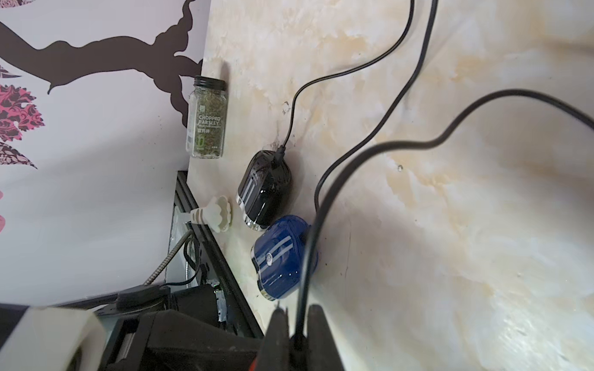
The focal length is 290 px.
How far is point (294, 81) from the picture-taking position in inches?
10.89

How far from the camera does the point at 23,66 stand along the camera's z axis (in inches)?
16.98

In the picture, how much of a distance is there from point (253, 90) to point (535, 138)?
284 mm

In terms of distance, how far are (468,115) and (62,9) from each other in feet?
1.86

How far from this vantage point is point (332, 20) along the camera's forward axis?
230 mm

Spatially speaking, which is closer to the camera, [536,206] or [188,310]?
[536,206]

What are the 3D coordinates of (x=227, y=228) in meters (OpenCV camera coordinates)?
(-0.095, 0.053, 0.401)

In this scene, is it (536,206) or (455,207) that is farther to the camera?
(455,207)

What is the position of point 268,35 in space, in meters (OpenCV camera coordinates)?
(-0.033, -0.157, 0.315)

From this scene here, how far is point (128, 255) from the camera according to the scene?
664 millimetres

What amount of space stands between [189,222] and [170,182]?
0.559 feet

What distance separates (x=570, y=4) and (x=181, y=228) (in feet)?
1.91

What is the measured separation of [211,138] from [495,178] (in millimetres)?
350

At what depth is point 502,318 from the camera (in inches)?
5.70

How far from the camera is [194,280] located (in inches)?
19.04

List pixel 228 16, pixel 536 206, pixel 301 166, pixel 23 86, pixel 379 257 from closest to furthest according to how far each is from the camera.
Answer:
pixel 536 206, pixel 379 257, pixel 301 166, pixel 228 16, pixel 23 86

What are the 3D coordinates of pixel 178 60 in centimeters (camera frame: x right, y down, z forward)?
(-22.6, -22.3, 53.9)

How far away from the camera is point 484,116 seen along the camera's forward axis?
14.4 centimetres

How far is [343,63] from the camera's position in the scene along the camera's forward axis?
0.728 ft

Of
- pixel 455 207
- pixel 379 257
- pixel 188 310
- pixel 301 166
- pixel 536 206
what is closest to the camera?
pixel 536 206

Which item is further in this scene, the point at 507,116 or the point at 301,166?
the point at 301,166

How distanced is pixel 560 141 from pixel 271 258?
203 mm

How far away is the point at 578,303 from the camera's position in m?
0.12
